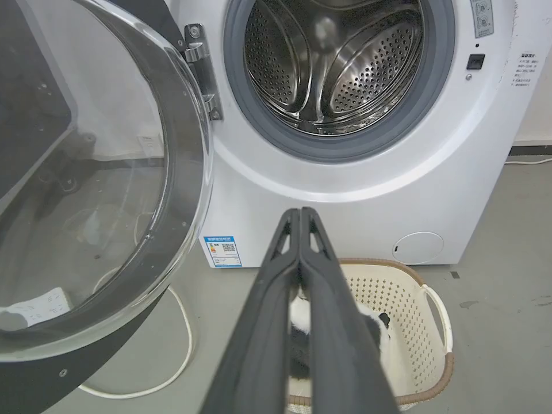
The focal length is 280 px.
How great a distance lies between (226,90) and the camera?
1.473 feet

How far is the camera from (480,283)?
61.4cm

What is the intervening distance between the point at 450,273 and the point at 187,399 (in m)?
0.628

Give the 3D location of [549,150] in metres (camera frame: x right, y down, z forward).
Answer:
(1.041, -0.216, 0.931)

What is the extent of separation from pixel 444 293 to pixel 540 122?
0.812 metres

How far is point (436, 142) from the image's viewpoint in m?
0.456

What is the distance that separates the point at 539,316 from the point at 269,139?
0.681 m

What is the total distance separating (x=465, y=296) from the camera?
0.596m

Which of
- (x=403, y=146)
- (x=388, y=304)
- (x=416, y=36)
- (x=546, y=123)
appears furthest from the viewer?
(x=546, y=123)

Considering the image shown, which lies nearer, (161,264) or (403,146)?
(161,264)

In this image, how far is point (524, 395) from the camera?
1.436 feet

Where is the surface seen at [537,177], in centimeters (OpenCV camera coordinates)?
(91.2, -10.0, 86.3)

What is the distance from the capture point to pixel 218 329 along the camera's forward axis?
62.4 cm

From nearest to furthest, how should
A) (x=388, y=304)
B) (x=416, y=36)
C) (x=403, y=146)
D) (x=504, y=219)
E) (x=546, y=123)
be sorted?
(x=416, y=36) → (x=403, y=146) → (x=388, y=304) → (x=504, y=219) → (x=546, y=123)

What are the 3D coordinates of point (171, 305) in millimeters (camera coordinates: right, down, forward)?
(-246, 231, 691)

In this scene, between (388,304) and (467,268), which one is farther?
(467,268)

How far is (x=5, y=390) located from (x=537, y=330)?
83.1cm

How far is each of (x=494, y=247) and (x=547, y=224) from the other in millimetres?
211

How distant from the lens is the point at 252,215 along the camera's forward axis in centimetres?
58.7

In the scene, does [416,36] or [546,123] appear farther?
[546,123]

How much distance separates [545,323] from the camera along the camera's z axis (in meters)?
0.520

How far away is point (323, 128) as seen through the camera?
20.33 inches

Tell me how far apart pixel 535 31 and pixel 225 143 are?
0.493 m
